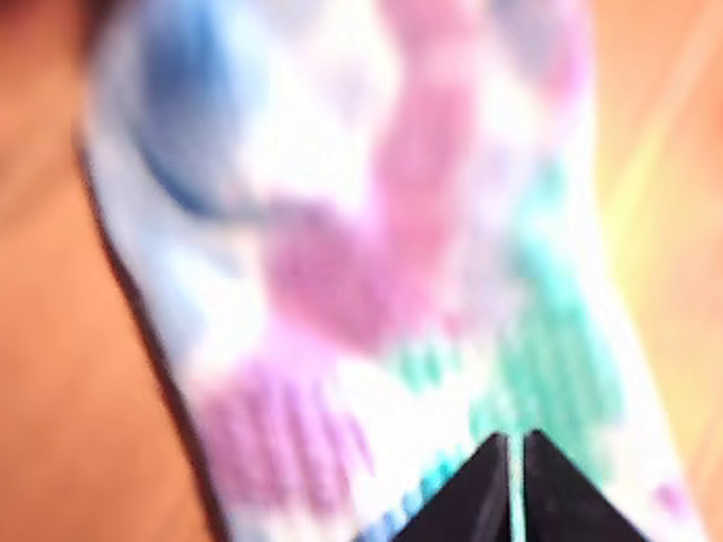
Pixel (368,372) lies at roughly 0.156 metres from the camera.
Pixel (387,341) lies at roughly 0.158 metres from the camera.
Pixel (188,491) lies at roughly 0.152 metres from the camera.
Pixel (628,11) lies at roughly 0.182 metres from the camera.
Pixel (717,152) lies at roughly 0.178 metres from the camera.
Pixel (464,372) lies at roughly 0.159 metres from the camera.
